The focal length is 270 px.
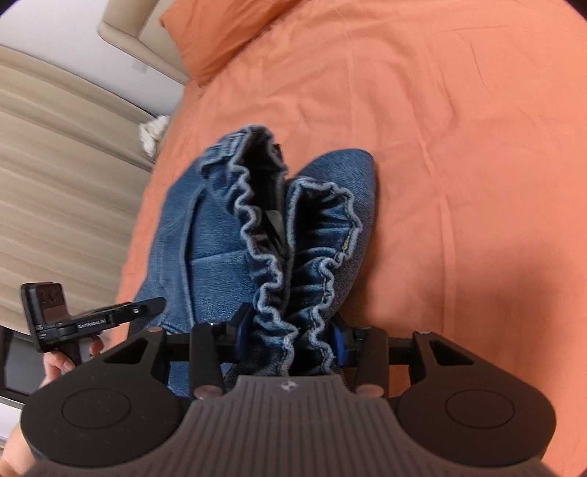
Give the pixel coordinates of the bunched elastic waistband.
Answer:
[294,235]

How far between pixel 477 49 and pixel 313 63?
0.25 meters

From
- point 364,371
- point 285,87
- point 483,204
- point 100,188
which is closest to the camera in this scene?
point 364,371

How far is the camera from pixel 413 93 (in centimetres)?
20.4

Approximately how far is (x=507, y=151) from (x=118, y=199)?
156.9cm

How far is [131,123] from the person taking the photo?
1.29 meters

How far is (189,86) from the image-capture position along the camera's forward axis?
92.0 centimetres

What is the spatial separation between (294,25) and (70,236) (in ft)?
4.39

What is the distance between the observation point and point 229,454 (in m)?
0.04

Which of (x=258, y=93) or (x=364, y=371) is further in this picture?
(x=258, y=93)

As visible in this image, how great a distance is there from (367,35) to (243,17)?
16.31 inches

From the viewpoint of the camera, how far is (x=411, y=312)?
163 millimetres

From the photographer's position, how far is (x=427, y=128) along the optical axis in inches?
7.42

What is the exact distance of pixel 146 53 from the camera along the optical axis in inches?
33.31

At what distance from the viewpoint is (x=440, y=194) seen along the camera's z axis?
0.17m

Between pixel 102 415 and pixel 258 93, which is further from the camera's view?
pixel 258 93

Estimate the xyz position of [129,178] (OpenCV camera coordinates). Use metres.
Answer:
(-0.917, -0.390, 1.287)

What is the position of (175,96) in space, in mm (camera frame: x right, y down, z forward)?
(-653, -840, 1238)
